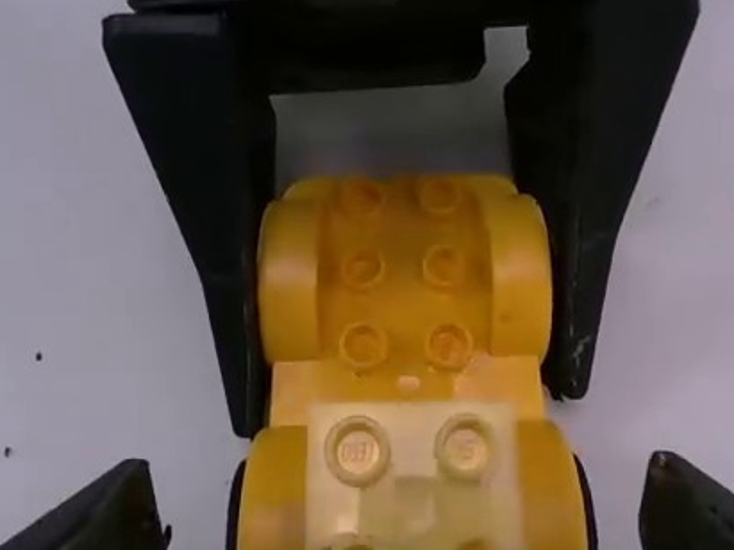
From the camera's viewpoint, the farther of the point at (404, 204) and the point at (552, 458) is the point at (404, 204).
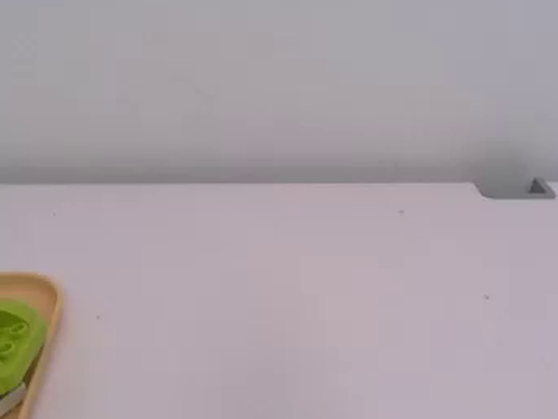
From the camera's viewpoint, the farther of the point at (519, 162) and the point at (529, 329) is the point at (519, 162).
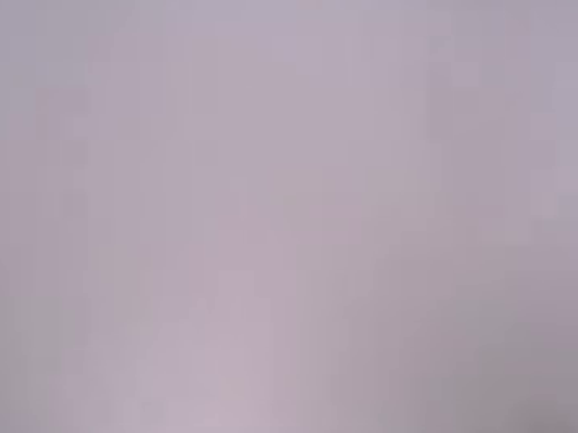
From the camera's viewpoint, the farther of the point at (567, 388) and the point at (197, 80) is the point at (567, 388).
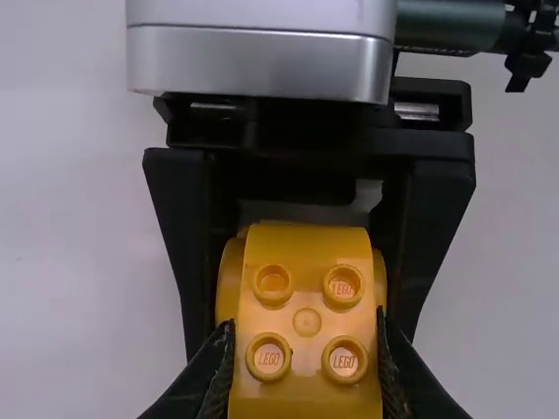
From the camera's viewpoint, the farther of the point at (170, 365) and the point at (218, 31) is the point at (170, 365).
